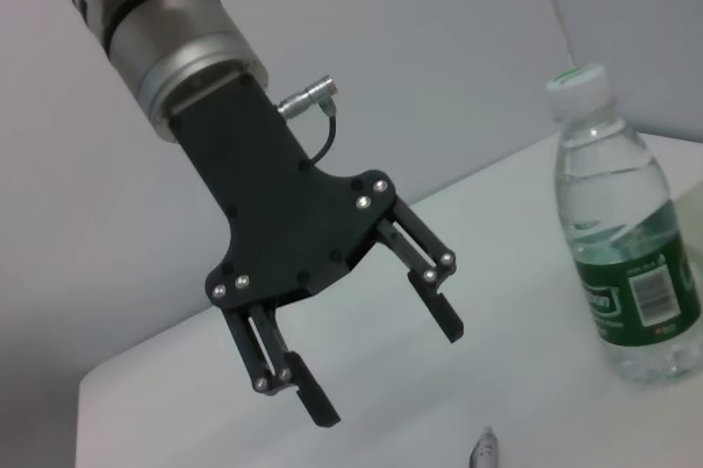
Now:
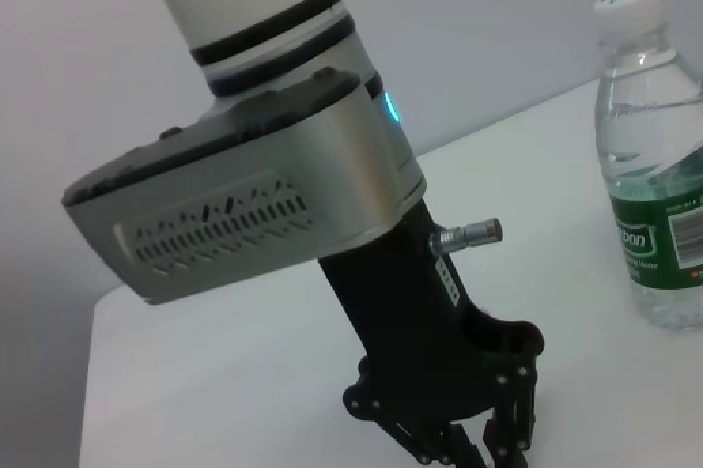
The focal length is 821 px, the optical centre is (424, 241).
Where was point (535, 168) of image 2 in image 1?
[506, 223]
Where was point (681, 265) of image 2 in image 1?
[645, 323]
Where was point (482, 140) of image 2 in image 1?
[454, 196]
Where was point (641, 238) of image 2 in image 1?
[605, 299]
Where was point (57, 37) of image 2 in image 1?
[34, 121]
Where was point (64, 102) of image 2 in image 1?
[43, 183]
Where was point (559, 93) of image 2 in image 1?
[527, 146]
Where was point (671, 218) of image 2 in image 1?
[631, 279]
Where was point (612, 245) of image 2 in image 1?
[580, 304]
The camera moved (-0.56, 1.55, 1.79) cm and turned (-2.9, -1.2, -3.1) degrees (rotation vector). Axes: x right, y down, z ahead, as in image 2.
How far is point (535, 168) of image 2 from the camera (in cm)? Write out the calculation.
Same point in image 1: (506, 223)
Lens distortion: small
Corrected for the turn = (506, 223) rotated by (2.9, 1.2, 3.1) degrees = (526, 186)
Shift in y = 186 - 168 = 18 px
Pixels from centre = 186 - 241 = -55 px
Depth = (focal length × move down - pixels from centre × move ahead) / shift = (821 × 1.55 - (-55) × 1.79) / 18 = (1272.55 - (-98.45)) / 18 = 1371 / 18 = 76.2 cm
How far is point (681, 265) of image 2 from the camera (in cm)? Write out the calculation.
Same point in image 1: (645, 323)
Lens distortion: small
Corrected for the turn = (645, 323) rotated by (2.9, 1.2, 3.1) degrees = (659, 294)
Shift in y = 294 - 265 = 29 px
Pixels from centre = 294 - 241 = 53 px
Depth = (focal length × move down - pixels from centre × move ahead) / shift = (821 × 1.55 - 53 × 1.79) / 29 = (1272.55 - 94.87) / 29 = 1177.68 / 29 = 40.6 cm
